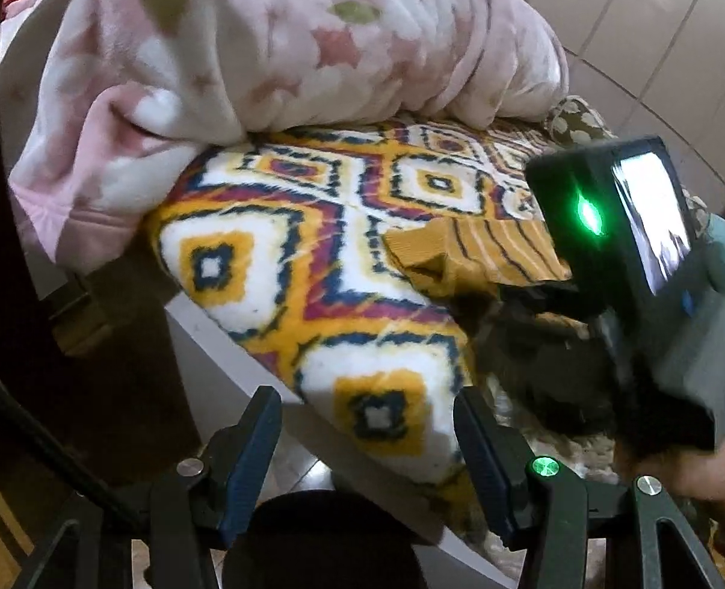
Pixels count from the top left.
camera-to-pink floral duvet at (275,33) distance = 21.8 cm
camera-to-spot at pixel (185,275) distance = 20.4 cm
camera-to-spot at pixel (271,281) distance = 19.9 cm
